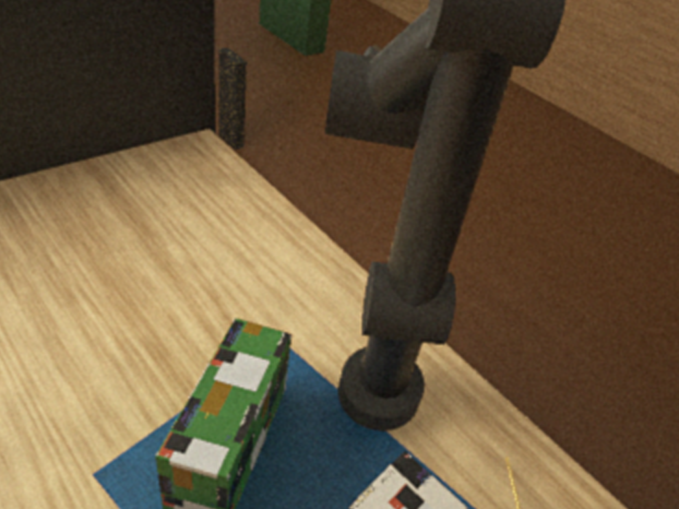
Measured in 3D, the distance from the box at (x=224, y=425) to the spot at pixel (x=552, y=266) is 201 cm.
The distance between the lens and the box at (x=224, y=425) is 50 cm.
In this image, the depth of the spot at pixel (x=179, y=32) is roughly 87 cm.
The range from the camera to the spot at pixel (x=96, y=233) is 80 cm.
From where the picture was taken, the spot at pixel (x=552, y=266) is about 226 cm away.
